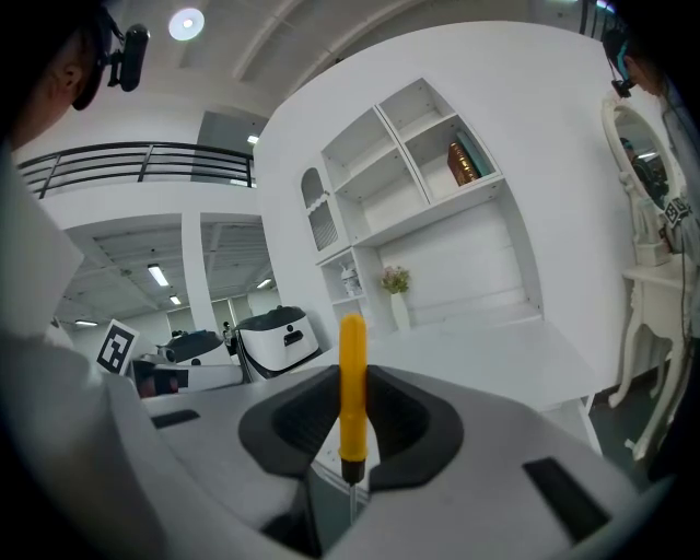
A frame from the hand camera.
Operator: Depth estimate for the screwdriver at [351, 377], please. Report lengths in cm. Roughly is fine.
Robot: Approx. 10cm.
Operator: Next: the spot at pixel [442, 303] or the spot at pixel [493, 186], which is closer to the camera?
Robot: The spot at pixel [493, 186].
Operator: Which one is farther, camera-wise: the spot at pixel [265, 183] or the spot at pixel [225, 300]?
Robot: The spot at pixel [225, 300].
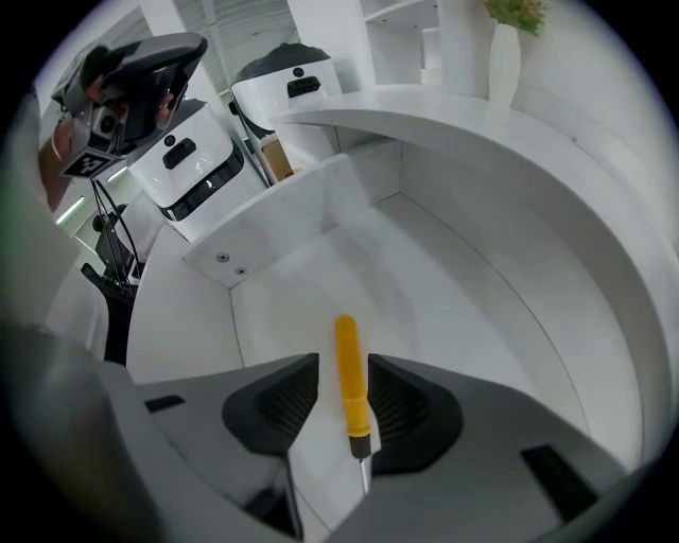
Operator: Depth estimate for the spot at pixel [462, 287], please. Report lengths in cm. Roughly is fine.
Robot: Approx. 14cm.
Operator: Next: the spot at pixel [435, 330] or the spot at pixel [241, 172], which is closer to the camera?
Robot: The spot at pixel [435, 330].
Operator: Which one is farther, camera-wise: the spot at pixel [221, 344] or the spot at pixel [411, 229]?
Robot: The spot at pixel [411, 229].
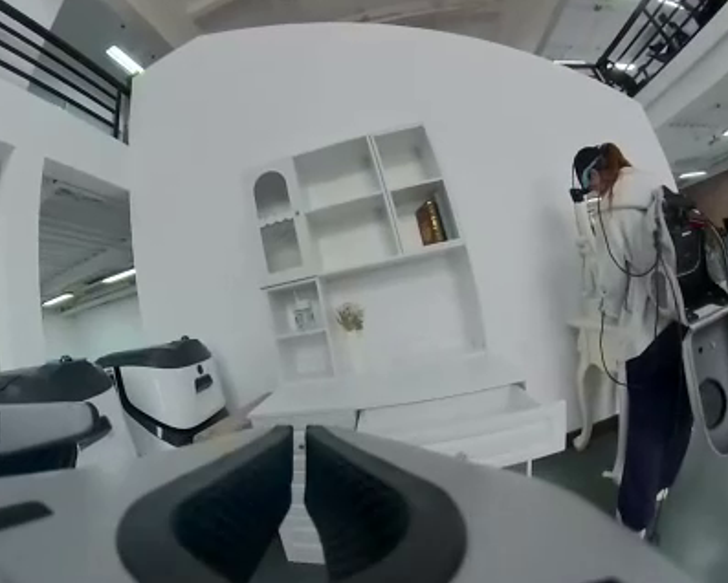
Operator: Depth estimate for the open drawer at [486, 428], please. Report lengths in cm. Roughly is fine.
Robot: Approx. 63cm.
